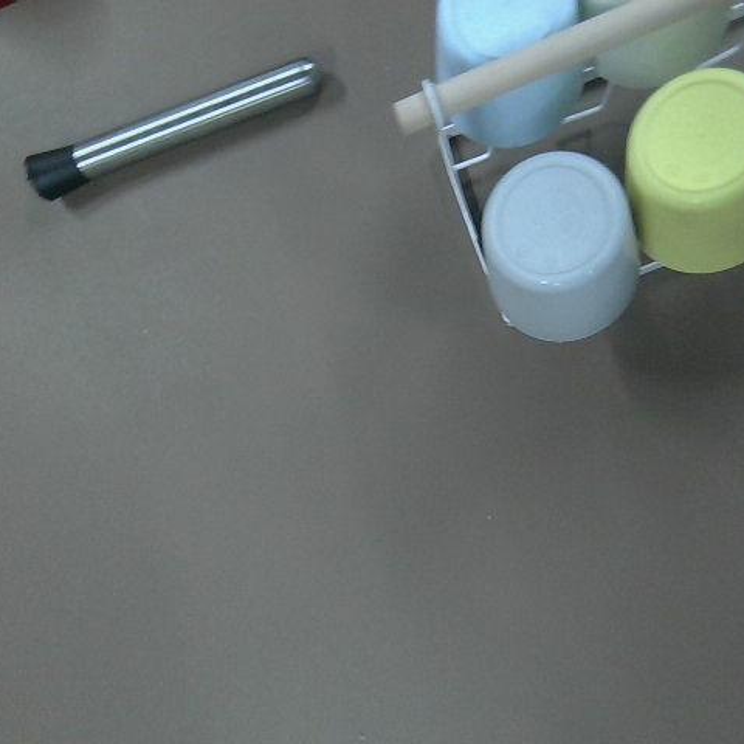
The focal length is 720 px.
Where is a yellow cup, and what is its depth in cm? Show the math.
Pixel: (706, 171)
Edge pixels: (707, 70), (707, 272)
Apparent span = 272 - 70 = 202 px
Actual span: about 8.3 cm
Depth = focal length * actual span / apparent span = 720 * 8.3 / 202 = 29.6 cm
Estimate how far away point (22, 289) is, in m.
0.506
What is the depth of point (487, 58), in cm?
29.5
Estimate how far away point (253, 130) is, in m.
0.488
